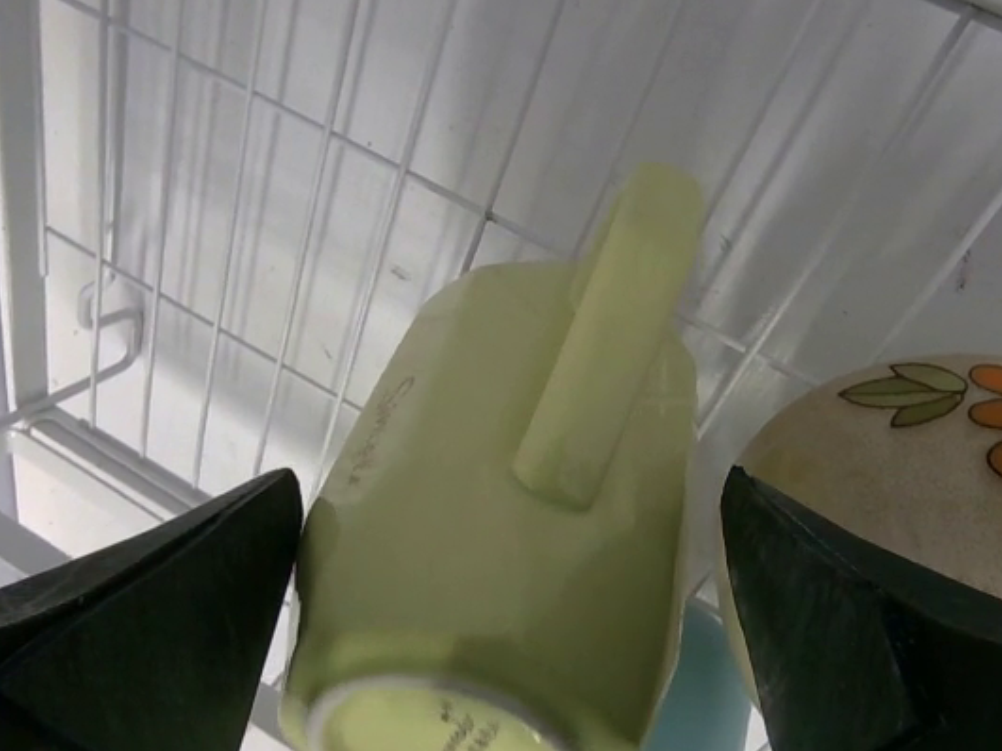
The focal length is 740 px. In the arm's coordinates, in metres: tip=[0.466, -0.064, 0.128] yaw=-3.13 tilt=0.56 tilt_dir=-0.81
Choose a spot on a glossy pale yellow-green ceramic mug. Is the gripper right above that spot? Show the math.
Glossy pale yellow-green ceramic mug: pixel (519, 519)
Where the gripper would land: (507, 492)
Error right in the image ≈ 0.015 m
Error up in the image ≈ 0.015 m (as if seen from straight overhead; perspective puts the point's pixel below the landing spot)
Image right, in the arm's axes = (cos(yaw), sin(yaw)) = (cos(-3.13), sin(-3.13)) = (-1.000, -0.012)
Image up, in the arm's axes = (-sin(yaw), cos(yaw)) = (0.012, -1.000)
Move = error right × image right + error up × image up = 0.015 × (-1.000, -0.012) + 0.015 × (0.012, -1.000) = (-0.015, -0.015) m
New position = tip + move = (0.466, -0.064) + (-0.015, -0.015) = (0.451, -0.079) m
Distance to move = √((-0.015)² + (-0.015)²) = 0.021 m
Lined up (within 0.02 m)? 0.021 ≥ 0.02, so no
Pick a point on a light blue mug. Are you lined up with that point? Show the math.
Light blue mug: pixel (699, 746)
Where the gripper would land: (507, 492)
Error right in the image ≈ 0.041 m
Error up in the image ≈ -0.090 m
Image right, in the arm's axes = (cos(yaw), sin(yaw)) = (cos(-3.13), sin(-3.13)) = (-1.000, -0.012)
Image up, in the arm's axes = (-sin(yaw), cos(yaw)) = (0.012, -1.000)
Move = error right × image right + error up × image up = 0.041 × (-1.000, -0.012) + (-0.090) × (0.012, -1.000) = (-0.042, 0.090) m
New position = tip + move = (0.466, -0.064) + (-0.042, 0.090) = (0.424, 0.026) m
Distance to move = √((-0.042)² + 0.090²) = 0.099 m
Lined up (within 0.02 m)? 0.099 ≥ 0.02, so no
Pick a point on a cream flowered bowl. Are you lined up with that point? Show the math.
Cream flowered bowl: pixel (944, 450)
Where the gripper would land: (507, 492)
Error right in the image ≈ 0.079 m
Error up in the image ≈ 0.007 m
Image right, in the arm's axes = (cos(yaw), sin(yaw)) = (cos(-3.13), sin(-3.13)) = (-1.000, -0.012)
Image up, in the arm's axes = (-sin(yaw), cos(yaw)) = (0.012, -1.000)
Move = error right × image right + error up × image up = 0.079 × (-1.000, -0.012) + 0.007 × (0.012, -1.000) = (-0.079, -0.008) m
New position = tip + move = (0.466, -0.064) + (-0.079, -0.008) = (0.387, -0.072) m
Distance to move = √((-0.079)² + (-0.008)²) = 0.079 m
Lined up (within 0.02 m)? 0.079 ≥ 0.02, so no
